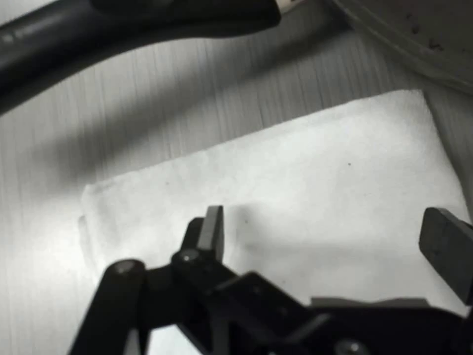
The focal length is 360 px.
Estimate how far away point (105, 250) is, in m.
0.195
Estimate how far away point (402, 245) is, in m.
0.175
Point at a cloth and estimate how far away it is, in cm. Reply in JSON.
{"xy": [325, 183], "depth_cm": 18.5}
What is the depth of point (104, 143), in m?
0.202
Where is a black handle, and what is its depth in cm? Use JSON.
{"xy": [13, 62], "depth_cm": 12.2}
